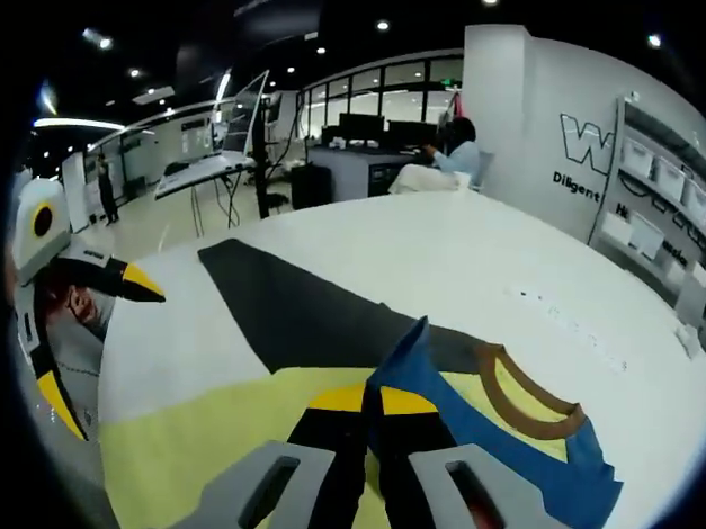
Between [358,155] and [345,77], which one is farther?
[345,77]

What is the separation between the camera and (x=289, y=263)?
351 millimetres

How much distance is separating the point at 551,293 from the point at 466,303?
0.625 feet

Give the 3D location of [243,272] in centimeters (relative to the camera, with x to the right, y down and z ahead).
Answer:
(-16.2, 1.1, 32.8)

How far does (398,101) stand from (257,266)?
4.280 metres

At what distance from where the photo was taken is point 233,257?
0.368 m

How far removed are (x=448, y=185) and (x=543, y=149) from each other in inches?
47.27

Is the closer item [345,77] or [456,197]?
[456,197]

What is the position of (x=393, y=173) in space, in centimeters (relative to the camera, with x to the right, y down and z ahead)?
(37.2, -86.0, 212.3)

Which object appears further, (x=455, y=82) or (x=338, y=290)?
(x=455, y=82)

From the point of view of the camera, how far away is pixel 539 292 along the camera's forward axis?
12.00 inches

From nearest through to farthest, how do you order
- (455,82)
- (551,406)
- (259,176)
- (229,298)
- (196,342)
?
(551,406)
(196,342)
(229,298)
(259,176)
(455,82)

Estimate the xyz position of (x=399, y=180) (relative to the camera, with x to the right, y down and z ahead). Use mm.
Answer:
(400, -747, 1999)

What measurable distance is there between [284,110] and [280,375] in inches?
269.51

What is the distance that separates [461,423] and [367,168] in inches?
82.67

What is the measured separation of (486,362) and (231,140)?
817 mm

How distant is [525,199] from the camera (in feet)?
6.286

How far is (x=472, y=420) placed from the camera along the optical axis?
14.7cm

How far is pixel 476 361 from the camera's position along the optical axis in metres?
0.200

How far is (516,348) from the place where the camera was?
0.213 metres

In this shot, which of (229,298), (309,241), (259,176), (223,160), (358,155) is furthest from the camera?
(358,155)

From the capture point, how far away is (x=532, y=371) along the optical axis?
183 millimetres

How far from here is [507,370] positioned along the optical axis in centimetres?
18.7
